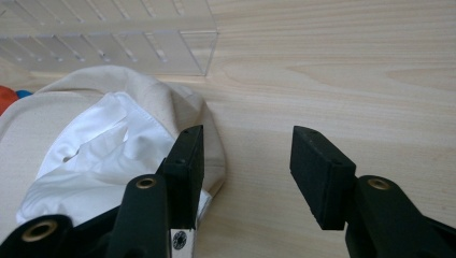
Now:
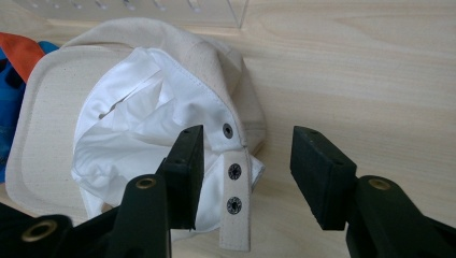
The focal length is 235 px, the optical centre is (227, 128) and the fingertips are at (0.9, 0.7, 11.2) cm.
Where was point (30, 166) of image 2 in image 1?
out of view
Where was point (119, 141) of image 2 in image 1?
[77, 181]
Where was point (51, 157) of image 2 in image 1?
[4, 204]
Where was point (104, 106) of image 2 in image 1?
[70, 150]
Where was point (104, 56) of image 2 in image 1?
[76, 101]
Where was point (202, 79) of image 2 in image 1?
[153, 114]
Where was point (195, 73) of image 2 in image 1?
[147, 110]
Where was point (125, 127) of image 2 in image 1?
[86, 168]
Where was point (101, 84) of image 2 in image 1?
[70, 128]
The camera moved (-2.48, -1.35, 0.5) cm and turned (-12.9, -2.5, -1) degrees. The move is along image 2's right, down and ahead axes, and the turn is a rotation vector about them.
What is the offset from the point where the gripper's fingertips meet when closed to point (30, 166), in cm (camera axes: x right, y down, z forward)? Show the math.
Match in image 1: out of view, so can't triangulate
Estimated depth ≈ 24.1 cm
Right of the camera ≈ -20.5 cm
Down from the camera ≈ 3.9 cm
From the fingertips = (right, down, depth) - fingertips = (-20.5, 3.9, 24.1) - (0.9, 0.7, 11.2) = (-21.4, 3.2, 12.9) cm
Between the fingers? no
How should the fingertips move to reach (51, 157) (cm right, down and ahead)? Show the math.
Match in image 1: (4, 204)
Lens distortion: small
With the camera's turn undone = (4, 204) rotated by (12.9, 2.5, 1) degrees = (31, 143)
Parallax in x = 31 - 51 = -20 px
Pixels from centre = 31 - 227 = -196 px
Depth = (focal length * move right - pixels from centre * move ahead) / parallax = (235 * (-2.48) - (-196) * 0.5) / (-20) = (-582.8 - (-98)) / (-20) = -484.8 / (-20) = 24.2 cm
Right of the camera ≈ -18.4 cm
Down from the camera ≈ 3.0 cm
From the fingertips = (right, down, depth) - fingertips = (-18.4, 3.0, 24.2) - (0.9, 0.7, 11.2) = (-19.3, 2.3, 13.0) cm
Between the fingers? no
